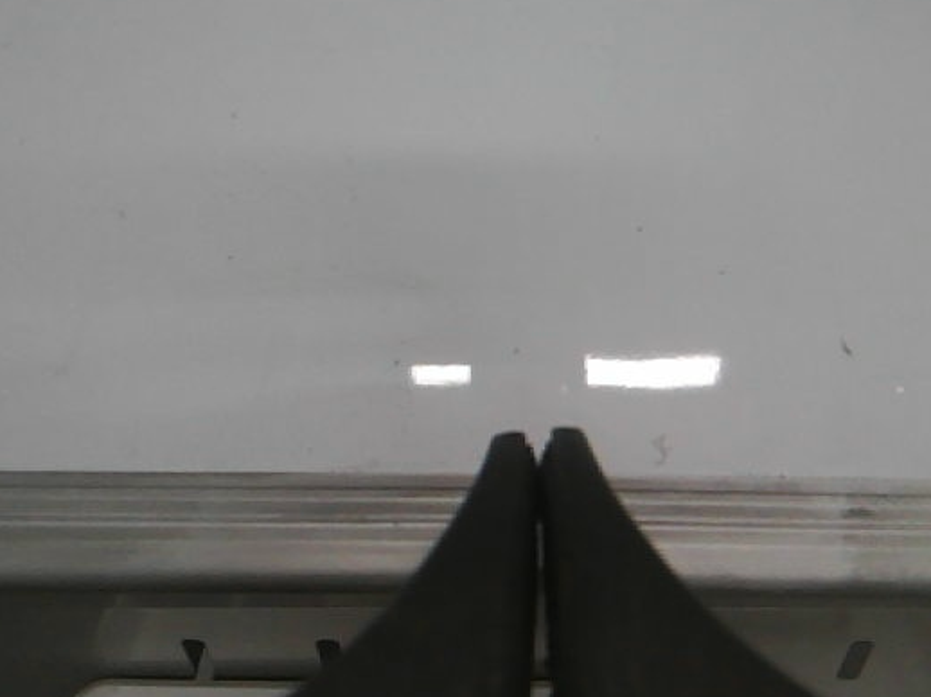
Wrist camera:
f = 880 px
**Question:** Sideways, where's the board seen at x=531, y=167 compared to the fingertips? Use millimeters. Roughly is fine. Reply in plain English.
**Answer:** Seen from the wrist camera, the board seen at x=531, y=167 is offset from the fingertips by 1 mm to the left.

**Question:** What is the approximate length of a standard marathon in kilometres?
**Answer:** A standard marathon is approximately 42.2 kilometres long.

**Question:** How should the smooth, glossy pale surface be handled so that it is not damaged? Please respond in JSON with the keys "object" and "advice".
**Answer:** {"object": "glossy pale surface", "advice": "Touch it gently and keep hard or sharp edges from scraping across it."}

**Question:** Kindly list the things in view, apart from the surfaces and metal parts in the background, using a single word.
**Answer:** Gripper

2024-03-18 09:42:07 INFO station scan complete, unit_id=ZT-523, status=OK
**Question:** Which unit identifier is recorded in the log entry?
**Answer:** ZT-523

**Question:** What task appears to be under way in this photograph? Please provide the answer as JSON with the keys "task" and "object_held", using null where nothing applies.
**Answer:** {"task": "unclear; the gripper is closed in front of a pale, glossy surface", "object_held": null}

